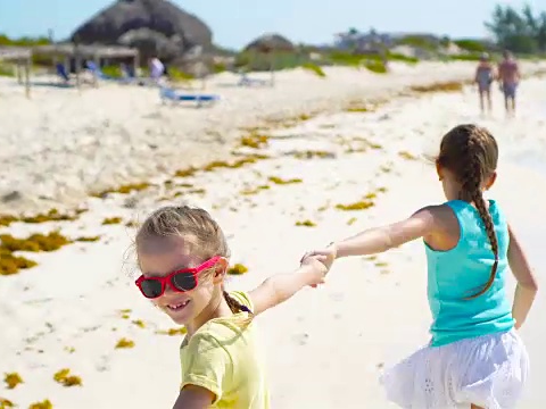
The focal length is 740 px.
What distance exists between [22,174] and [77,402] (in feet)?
21.7

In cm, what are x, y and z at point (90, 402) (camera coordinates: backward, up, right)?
(-387, -104, -95)

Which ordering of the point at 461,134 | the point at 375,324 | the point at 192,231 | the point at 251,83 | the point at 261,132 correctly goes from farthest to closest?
1. the point at 251,83
2. the point at 261,132
3. the point at 375,324
4. the point at 461,134
5. the point at 192,231

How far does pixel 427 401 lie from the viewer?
8.77 feet

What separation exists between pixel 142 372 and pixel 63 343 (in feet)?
2.23

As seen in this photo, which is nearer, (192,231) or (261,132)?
(192,231)

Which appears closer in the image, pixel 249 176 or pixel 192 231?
pixel 192 231

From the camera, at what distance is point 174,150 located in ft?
41.1

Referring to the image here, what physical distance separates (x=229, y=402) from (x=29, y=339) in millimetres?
3179

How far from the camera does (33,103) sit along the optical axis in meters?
20.2

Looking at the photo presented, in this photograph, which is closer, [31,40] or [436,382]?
[436,382]

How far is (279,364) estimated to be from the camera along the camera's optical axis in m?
4.23

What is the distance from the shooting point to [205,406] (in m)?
1.69

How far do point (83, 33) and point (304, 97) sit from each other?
17.2 m

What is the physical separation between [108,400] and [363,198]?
4801 mm

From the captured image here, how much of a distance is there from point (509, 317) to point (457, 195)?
492 mm

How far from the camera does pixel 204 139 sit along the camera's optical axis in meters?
14.0

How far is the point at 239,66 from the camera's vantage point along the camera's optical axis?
41.6m

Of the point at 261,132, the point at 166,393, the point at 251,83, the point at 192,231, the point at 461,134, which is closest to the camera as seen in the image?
the point at 192,231

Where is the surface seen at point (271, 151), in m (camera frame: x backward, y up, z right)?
(-11.99, 0.85, -0.03)

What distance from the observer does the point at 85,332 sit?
4.75 m

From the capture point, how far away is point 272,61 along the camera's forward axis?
110 ft

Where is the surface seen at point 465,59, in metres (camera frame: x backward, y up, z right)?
(-79.77, 15.45, 20.53)
